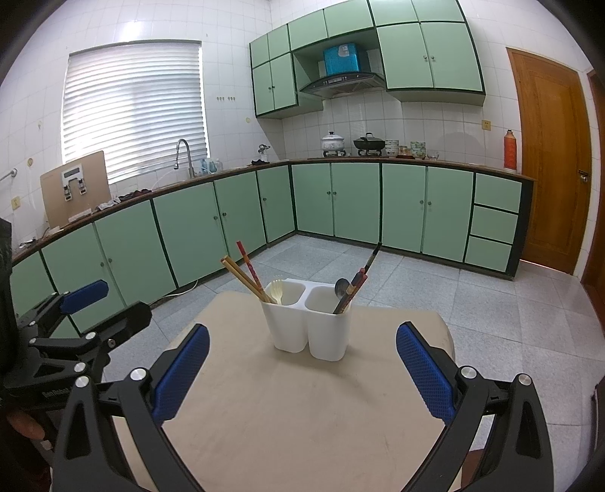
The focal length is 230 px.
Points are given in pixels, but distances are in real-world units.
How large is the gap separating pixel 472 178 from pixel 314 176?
4.422 ft

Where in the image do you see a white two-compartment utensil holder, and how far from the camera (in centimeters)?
(310, 322), 34.9 centimeters

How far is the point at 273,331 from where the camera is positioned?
399 mm

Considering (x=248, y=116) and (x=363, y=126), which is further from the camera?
(x=248, y=116)

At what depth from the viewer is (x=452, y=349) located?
362mm

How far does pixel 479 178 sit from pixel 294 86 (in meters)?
1.818

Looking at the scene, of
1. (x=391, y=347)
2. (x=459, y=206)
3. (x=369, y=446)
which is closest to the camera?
(x=369, y=446)

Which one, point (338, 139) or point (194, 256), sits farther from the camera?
point (338, 139)

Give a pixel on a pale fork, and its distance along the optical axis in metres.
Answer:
(278, 291), 0.418 metres

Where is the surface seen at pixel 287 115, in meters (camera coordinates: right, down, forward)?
(-0.184, -1.675, 2.372)

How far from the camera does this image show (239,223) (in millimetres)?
1825

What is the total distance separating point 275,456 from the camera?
0.226 m

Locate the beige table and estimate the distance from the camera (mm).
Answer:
(303,416), 286 mm

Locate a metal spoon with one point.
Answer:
(341, 288)

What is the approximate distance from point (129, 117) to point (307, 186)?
179.6cm

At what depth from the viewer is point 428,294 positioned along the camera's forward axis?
4.245 ft

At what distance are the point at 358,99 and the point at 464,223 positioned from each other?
1.585 meters

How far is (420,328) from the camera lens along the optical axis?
0.421 meters

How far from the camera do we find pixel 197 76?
1.590 metres

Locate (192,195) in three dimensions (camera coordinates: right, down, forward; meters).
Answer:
(-0.764, -0.433, 1.445)

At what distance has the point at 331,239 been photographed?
2244mm
